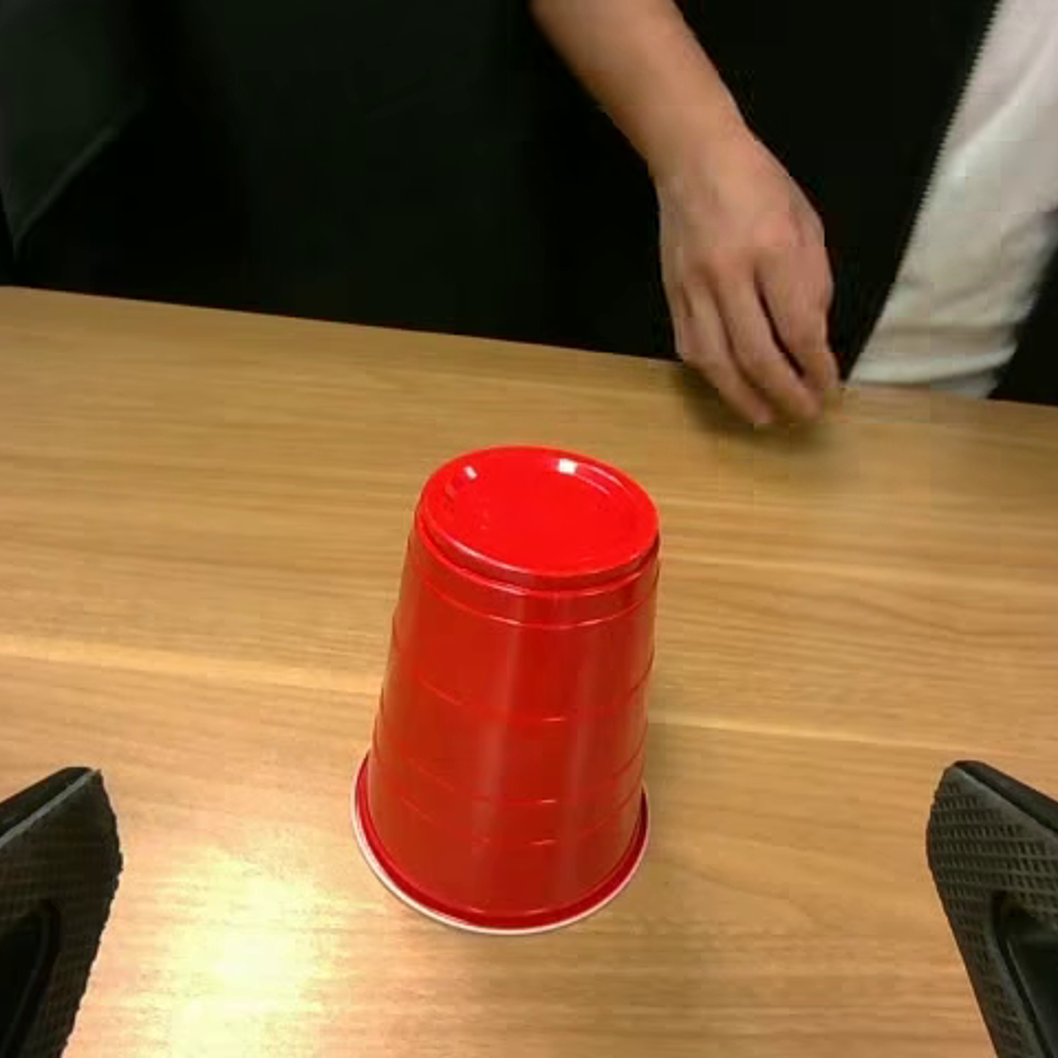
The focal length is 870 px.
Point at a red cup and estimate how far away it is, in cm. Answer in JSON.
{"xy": [499, 787], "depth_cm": 22.1}
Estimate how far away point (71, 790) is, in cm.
7.5
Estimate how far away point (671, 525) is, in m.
0.431
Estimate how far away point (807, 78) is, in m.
0.548
